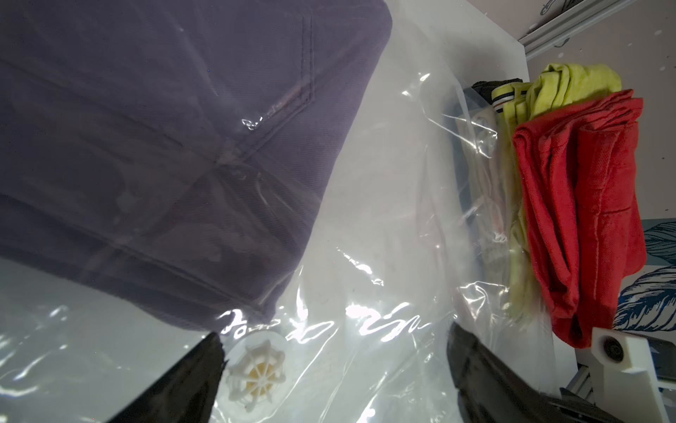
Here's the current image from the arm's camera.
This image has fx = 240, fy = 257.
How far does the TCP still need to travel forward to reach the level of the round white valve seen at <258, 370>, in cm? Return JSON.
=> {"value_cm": 4.3}
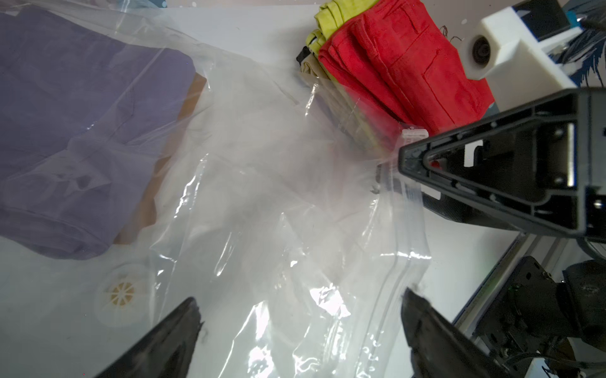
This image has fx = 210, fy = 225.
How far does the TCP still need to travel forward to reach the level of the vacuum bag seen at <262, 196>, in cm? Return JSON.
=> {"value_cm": 20.4}
